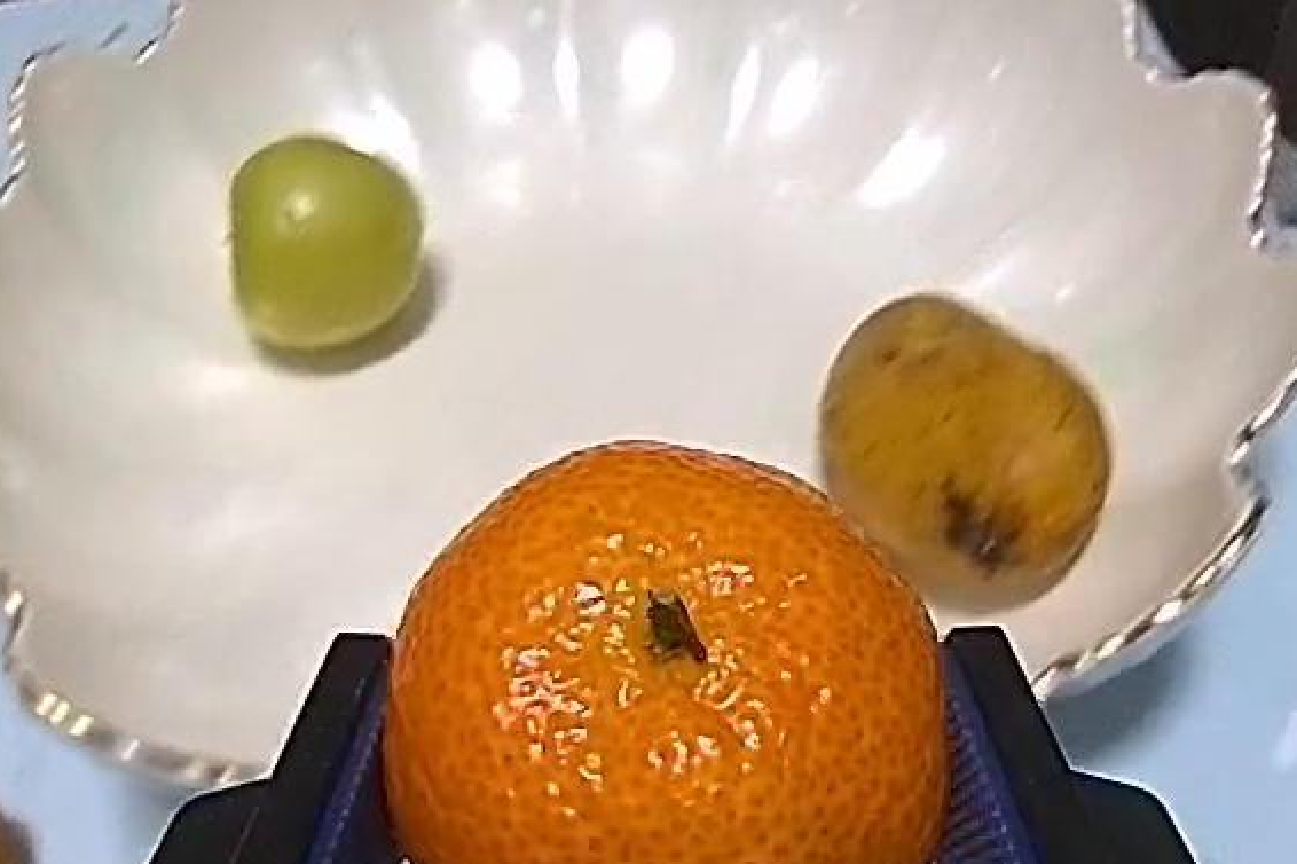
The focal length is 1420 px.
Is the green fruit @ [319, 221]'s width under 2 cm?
Nope
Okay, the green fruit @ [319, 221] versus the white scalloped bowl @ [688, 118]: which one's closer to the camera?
The green fruit
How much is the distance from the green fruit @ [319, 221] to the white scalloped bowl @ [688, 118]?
Around 112 mm
